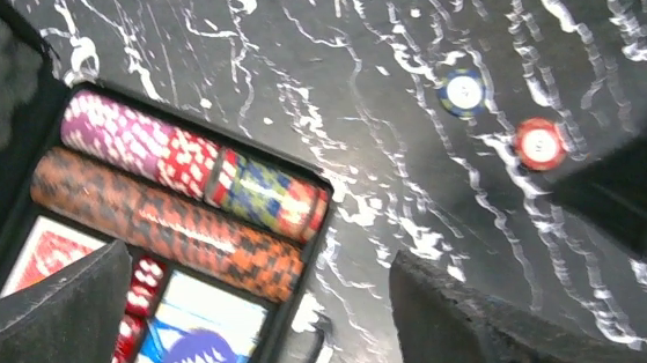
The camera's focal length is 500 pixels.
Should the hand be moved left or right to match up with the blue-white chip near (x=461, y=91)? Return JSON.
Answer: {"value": "right"}
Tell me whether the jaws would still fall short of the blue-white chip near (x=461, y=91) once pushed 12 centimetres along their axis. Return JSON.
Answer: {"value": true}
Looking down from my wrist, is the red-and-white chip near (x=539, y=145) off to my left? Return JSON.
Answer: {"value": false}
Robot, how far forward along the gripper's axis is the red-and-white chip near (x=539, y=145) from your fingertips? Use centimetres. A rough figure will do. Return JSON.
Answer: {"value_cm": 20}
